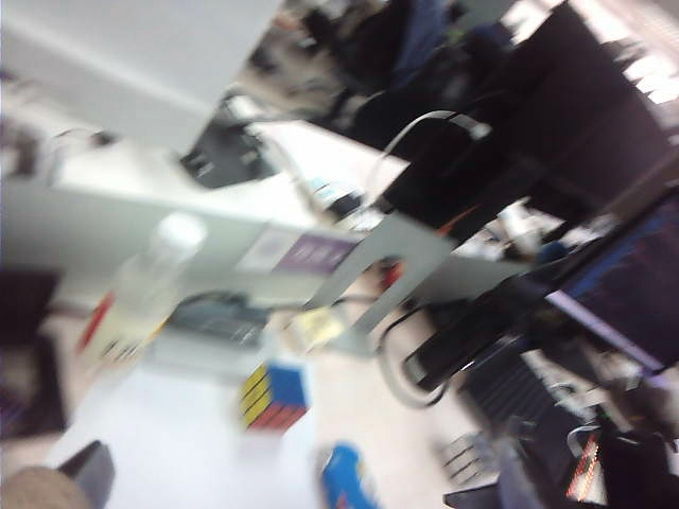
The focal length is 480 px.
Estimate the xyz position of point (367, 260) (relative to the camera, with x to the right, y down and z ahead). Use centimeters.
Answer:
(2.8, 0.7, 70.7)

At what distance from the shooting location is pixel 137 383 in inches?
21.14

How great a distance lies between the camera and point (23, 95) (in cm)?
49.1

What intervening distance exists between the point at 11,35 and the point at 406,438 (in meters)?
0.708

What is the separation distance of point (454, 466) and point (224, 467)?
384 mm

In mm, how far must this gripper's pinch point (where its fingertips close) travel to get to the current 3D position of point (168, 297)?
417

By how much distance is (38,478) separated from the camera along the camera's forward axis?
0.081m

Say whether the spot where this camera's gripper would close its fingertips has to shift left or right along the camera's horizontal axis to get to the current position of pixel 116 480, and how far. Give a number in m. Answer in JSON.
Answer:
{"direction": "left", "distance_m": 0.209}

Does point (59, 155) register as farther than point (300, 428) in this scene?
No

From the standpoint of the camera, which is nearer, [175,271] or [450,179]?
[175,271]

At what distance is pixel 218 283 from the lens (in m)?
0.636

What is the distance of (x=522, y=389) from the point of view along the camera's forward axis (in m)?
0.915

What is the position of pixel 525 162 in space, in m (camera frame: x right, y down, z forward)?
(0.229, -0.120, 0.624)

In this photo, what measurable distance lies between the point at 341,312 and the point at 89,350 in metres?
0.467

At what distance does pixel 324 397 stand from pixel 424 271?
0.803ft

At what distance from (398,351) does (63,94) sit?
66.1 cm

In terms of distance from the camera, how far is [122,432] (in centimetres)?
49.1

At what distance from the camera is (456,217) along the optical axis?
2.219 ft

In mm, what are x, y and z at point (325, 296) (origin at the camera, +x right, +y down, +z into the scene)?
(-36, 63, 749)

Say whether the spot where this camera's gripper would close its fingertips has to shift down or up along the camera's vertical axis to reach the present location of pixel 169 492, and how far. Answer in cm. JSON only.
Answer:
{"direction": "down", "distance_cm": 19.6}

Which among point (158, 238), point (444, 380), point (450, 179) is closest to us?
point (158, 238)

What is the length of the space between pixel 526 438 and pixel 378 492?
24.7cm

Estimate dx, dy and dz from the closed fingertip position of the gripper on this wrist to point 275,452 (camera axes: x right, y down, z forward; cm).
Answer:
(-7.9, 20.0, 49.1)

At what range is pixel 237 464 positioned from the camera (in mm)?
543

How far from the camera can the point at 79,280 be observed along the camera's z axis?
53.4 centimetres

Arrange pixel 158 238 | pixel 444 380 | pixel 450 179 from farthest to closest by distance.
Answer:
pixel 444 380
pixel 450 179
pixel 158 238
